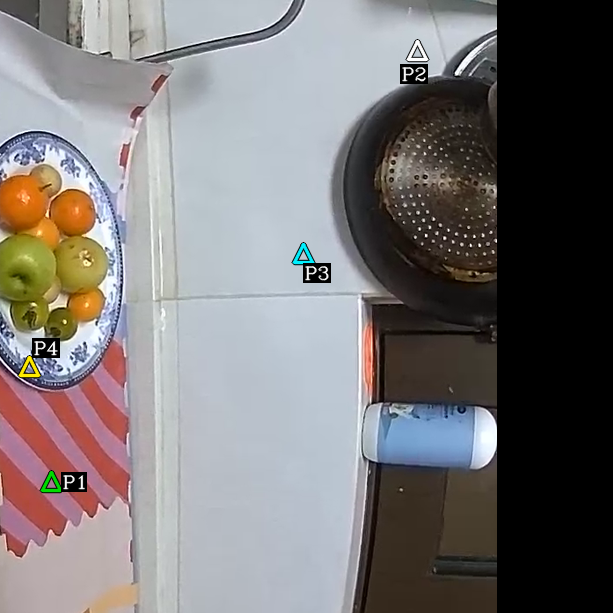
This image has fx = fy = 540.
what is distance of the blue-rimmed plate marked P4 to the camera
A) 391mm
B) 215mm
A
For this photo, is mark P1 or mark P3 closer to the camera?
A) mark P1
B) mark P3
A
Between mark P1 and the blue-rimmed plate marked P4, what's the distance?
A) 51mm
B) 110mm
B
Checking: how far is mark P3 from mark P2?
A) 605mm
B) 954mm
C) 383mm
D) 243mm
D
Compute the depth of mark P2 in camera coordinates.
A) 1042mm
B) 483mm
B
